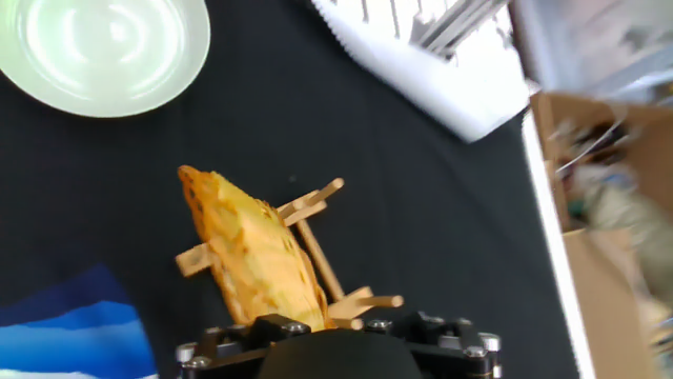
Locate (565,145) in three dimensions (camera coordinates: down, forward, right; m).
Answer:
(-0.182, 1.729, 0.814)

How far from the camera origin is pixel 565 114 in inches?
62.26

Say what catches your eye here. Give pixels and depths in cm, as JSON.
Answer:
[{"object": "rack", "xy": [326, 270], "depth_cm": 49.4}, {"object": "green plate", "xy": [102, 51], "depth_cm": 46.7}]

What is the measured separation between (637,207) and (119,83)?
1.560 m

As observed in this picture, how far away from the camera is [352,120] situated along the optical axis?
0.552 meters

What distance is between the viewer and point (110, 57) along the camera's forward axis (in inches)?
18.47

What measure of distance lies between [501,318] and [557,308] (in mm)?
85

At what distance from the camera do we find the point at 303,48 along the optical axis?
1.803 feet

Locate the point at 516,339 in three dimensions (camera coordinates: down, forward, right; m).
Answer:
(0.169, 0.563, 0.208)

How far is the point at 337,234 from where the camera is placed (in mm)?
518

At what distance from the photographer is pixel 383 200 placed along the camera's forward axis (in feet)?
1.784

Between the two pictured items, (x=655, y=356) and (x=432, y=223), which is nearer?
(x=432, y=223)

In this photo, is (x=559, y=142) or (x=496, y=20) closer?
(x=496, y=20)

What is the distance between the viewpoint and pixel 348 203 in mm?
529

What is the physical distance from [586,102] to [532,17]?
1.473ft

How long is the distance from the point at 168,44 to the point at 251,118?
110 mm

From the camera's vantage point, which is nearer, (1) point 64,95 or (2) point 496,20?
(1) point 64,95

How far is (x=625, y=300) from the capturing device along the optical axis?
1.141 meters
